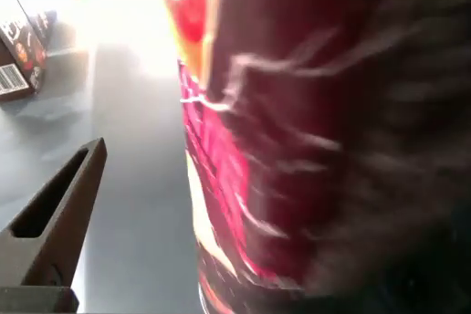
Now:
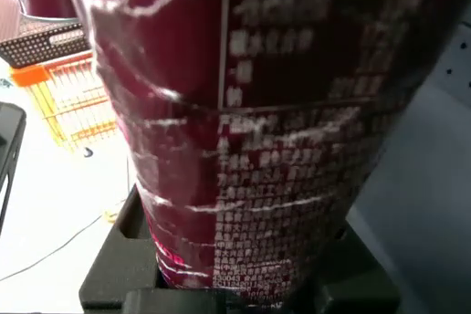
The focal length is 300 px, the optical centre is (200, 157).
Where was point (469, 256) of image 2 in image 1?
out of view
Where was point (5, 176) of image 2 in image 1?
out of view
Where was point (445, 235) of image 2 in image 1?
out of view
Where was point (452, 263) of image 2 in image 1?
out of view
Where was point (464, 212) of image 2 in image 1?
out of view
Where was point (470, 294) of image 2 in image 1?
out of view
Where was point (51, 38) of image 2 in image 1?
out of view
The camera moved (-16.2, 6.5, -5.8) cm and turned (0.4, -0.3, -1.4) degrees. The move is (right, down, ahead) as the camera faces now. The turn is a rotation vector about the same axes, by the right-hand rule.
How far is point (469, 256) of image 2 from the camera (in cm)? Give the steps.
In image 1: out of view, so can't triangulate
Estimated depth ≈ 19.4 cm
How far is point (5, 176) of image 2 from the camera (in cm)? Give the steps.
In image 1: out of view, so can't triangulate
Estimated depth ≈ 43.3 cm
